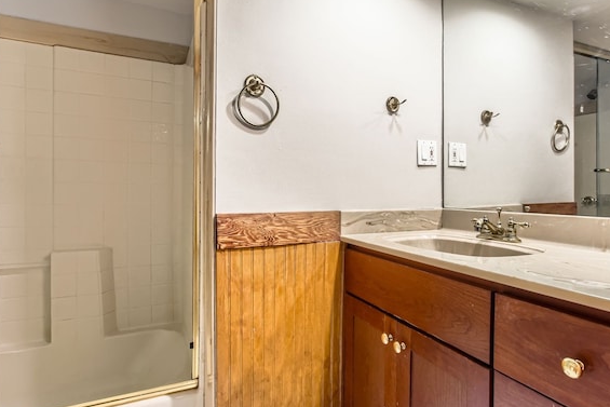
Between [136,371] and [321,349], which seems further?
[136,371]

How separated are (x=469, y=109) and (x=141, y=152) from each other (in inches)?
74.2

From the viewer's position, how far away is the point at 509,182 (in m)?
1.38

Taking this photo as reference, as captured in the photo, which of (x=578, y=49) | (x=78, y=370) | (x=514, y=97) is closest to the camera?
(x=578, y=49)

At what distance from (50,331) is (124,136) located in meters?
1.18

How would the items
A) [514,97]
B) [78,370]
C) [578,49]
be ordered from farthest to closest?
[78,370] > [514,97] > [578,49]

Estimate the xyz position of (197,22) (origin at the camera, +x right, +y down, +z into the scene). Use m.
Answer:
(-0.44, -0.75, 1.37)

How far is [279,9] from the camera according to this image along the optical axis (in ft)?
3.98

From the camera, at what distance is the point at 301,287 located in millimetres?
1233

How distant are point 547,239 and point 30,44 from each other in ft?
8.78

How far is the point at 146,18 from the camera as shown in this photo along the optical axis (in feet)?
6.76

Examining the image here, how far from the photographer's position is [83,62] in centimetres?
198

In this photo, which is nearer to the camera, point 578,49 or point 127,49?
point 578,49

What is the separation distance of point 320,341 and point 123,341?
4.40 feet

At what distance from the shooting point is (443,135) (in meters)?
1.53

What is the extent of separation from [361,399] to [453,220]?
0.84 meters

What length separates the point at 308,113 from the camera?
126cm

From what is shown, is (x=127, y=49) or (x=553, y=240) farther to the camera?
(x=127, y=49)

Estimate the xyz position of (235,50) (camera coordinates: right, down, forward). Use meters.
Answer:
(-0.24, -0.53, 1.15)

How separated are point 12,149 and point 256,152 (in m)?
1.57

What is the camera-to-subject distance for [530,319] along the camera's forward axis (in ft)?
2.05

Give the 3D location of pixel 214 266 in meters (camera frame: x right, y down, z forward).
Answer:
(-0.30, 0.21, 1.13)

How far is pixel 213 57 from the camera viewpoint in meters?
1.15
